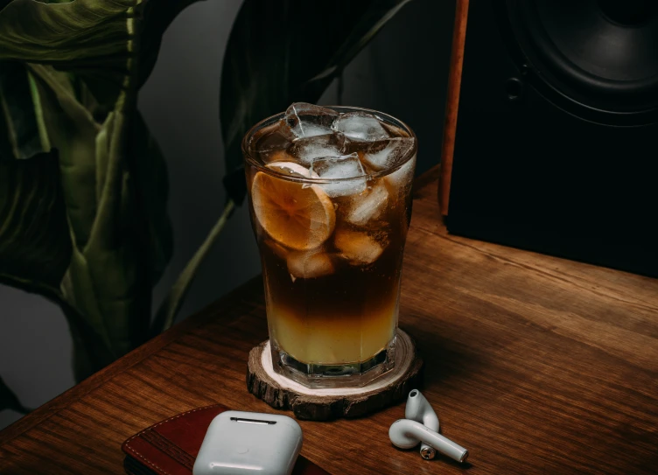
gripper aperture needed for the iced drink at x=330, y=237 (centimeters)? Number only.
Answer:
7.3
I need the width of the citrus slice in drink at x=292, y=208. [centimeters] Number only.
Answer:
4.5
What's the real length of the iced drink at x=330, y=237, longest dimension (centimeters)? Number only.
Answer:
13.5
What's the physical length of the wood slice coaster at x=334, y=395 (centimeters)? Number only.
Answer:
8.6
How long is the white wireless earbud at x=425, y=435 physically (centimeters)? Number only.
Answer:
3.9
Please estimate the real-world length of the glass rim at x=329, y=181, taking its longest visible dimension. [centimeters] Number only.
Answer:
8.6
